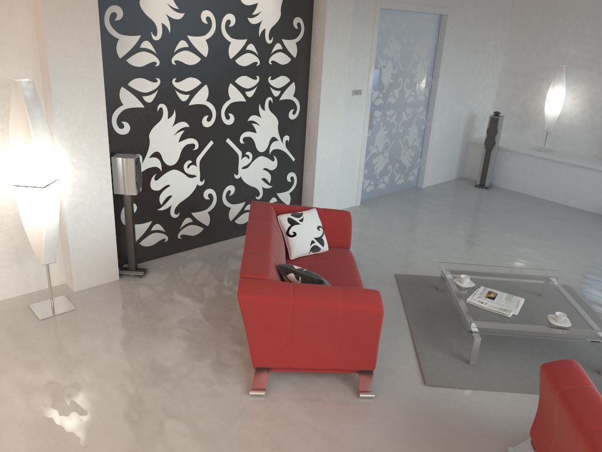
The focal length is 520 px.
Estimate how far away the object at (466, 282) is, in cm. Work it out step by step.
Opposite edges: (453, 279), (475, 285)
True size ≈ 18.8 cm
Size in pixels = √((475 − 453)² + (285 − 279)²) = 23 px
Distance = focal length × true size ÷ size in pixels = 520 × 18.8 ÷ 23 = 425.0 cm
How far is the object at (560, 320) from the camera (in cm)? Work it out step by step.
Opposite edges: (548, 320), (569, 320)
True size ≈ 15.5 cm
Size in pixels = 569 − 548 = 21 px
Distance = focal length × true size ÷ size in pixels = 520 × 15.5 ÷ 21 = 383.8 cm
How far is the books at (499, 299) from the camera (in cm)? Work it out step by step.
Opposite edges: (471, 294), (519, 309)
True size ≈ 39.7 cm
Size in pixels = √((519 − 471)² + (309 − 294)²) = 50 px
Distance = focal length × true size ÷ size in pixels = 520 × 39.7 ÷ 50 = 412.9 cm
